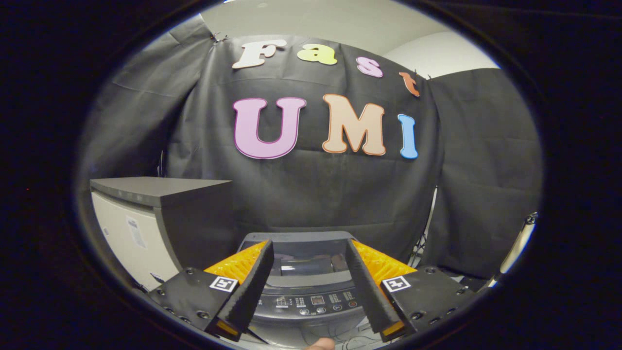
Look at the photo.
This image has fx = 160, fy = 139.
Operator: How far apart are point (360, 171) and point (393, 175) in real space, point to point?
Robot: Roughly 0.191 m.
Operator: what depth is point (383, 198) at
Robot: Somewhere near 0.695 m.
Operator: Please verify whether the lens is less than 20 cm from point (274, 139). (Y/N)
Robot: N
